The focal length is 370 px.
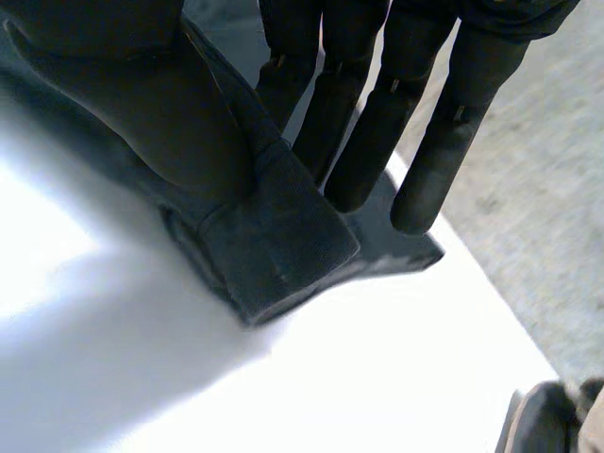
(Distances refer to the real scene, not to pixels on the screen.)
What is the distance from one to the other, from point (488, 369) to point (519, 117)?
375 mm

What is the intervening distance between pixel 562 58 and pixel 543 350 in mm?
426

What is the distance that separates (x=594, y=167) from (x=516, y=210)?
0.109m

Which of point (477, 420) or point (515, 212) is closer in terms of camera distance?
point (477, 420)

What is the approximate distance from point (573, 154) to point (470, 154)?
0.442ft

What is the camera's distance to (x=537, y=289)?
0.554m

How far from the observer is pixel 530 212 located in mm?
552

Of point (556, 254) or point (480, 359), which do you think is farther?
point (556, 254)

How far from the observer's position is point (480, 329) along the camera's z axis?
437mm

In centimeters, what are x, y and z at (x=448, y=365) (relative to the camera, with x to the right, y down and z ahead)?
(13.9, 13.2, 34.2)

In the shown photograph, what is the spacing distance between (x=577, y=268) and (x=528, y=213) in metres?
0.099

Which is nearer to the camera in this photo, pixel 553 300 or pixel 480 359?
pixel 480 359

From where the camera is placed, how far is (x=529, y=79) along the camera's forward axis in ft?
1.765

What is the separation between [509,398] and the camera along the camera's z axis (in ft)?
1.255

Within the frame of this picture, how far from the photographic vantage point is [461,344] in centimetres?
37.9

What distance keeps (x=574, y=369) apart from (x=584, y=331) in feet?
0.195

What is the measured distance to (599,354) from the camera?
1.698 ft

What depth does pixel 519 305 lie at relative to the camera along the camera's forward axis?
1.871 feet

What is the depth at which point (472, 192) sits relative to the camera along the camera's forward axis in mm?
596

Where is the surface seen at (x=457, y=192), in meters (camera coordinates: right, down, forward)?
(0.261, -0.052, 0.609)

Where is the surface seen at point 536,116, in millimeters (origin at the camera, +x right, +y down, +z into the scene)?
(347, -156, 537)
